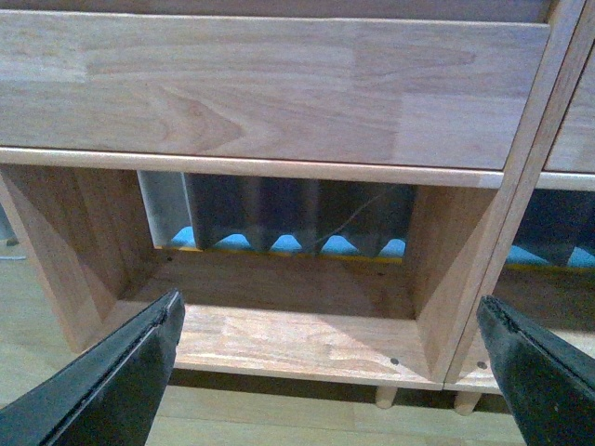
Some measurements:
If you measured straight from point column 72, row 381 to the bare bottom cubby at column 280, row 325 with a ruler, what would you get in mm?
Close to 614 mm.
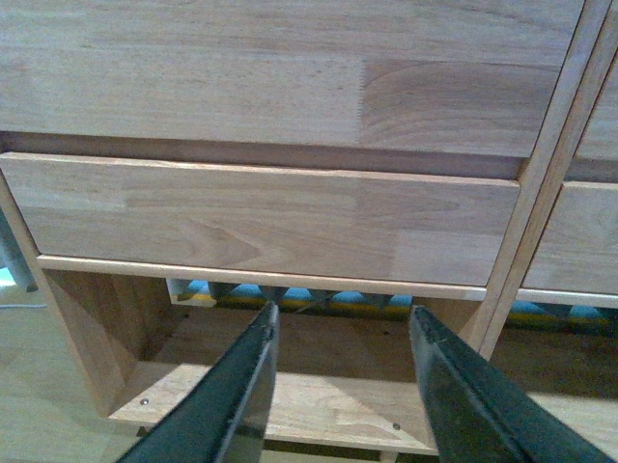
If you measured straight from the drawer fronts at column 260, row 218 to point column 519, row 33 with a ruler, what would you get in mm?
Close to 288 mm.
